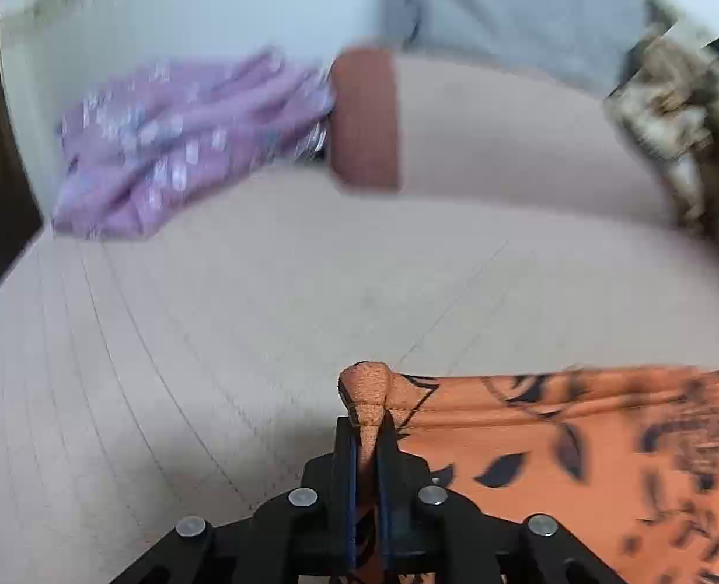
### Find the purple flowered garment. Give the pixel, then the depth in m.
(174, 136), 0.385 m

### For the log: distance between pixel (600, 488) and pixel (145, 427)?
That's roughly 0.260 m.

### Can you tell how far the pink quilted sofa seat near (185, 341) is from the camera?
0.246 m.

